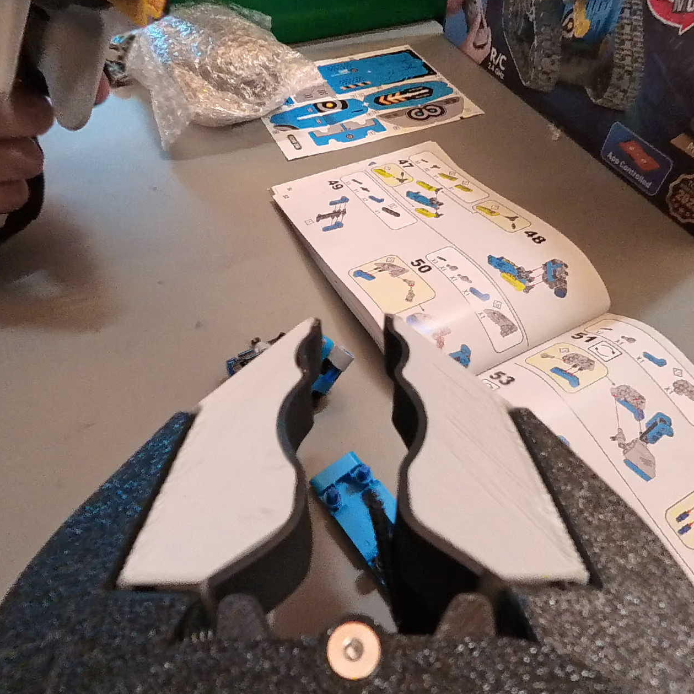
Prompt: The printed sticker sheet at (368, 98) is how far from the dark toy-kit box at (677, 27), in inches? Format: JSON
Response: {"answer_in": 8.3}

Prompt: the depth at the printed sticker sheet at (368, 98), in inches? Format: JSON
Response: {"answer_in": 14.8}

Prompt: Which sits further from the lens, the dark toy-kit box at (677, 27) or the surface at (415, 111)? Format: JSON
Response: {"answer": "surface at (415, 111)"}

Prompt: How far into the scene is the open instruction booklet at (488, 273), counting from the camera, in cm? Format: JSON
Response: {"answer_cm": 23.4}

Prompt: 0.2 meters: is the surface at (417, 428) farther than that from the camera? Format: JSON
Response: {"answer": false}

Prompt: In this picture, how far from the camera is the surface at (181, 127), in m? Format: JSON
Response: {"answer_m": 0.312}

